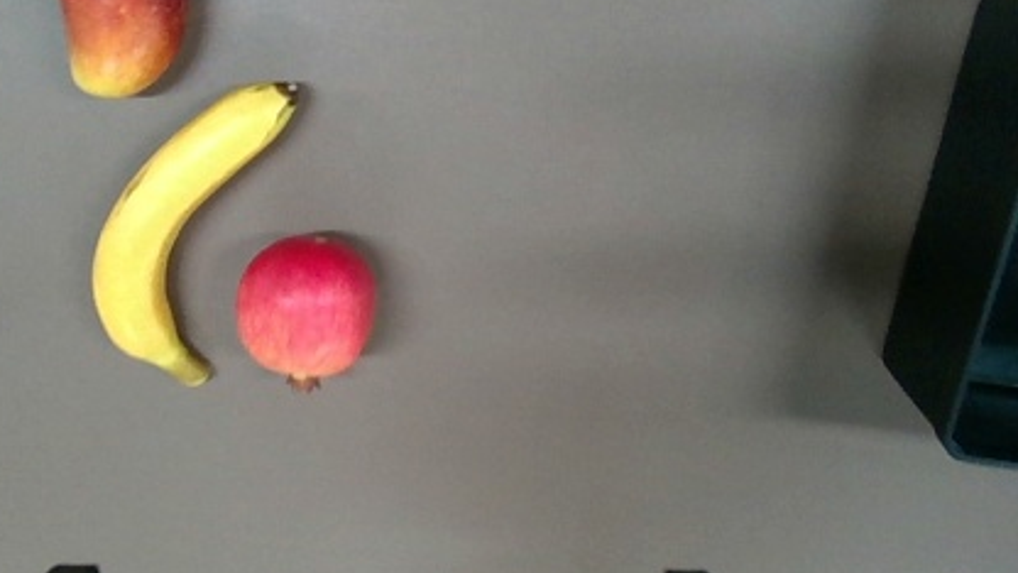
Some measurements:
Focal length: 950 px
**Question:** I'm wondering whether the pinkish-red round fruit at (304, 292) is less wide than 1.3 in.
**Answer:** nope

